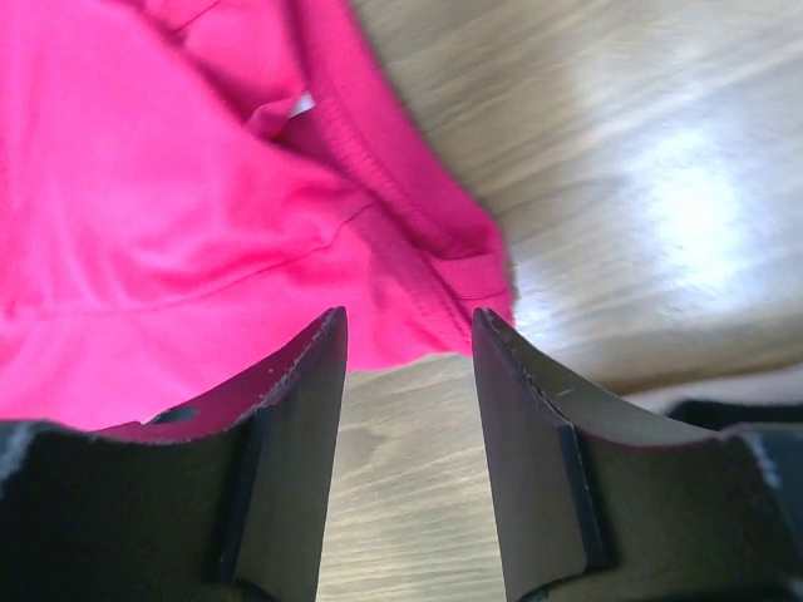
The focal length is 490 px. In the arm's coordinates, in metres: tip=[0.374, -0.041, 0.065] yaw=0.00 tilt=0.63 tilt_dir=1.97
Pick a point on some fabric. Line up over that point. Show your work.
Fabric: pixel (185, 222)
Where the gripper would land: (424, 281)
Gap right in the picture ≈ -0.101 m
Gap up in the picture ≈ 0.017 m
Picture right, in the arm's axes = (cos(yaw), sin(yaw)) = (cos(0.00), sin(0.00)) = (1.000, 0.000)
Picture up, in the arm's axes = (-sin(yaw), cos(yaw)) = (0.000, 1.000)
Move = gap right * picture right + gap up * picture up = -0.101 * (1.000, 0.000) + 0.017 * (0.000, 1.000) = (-0.101, 0.017) m
Target = tip + move = (0.374, -0.041) + (-0.101, 0.017) = (0.273, -0.024) m
Distance to move = sqrt((-0.101)^2 + 0.017^2) = 0.102 m
Lined up to begin with (within 0.02 m)? 0.102 >= 0.02, so no
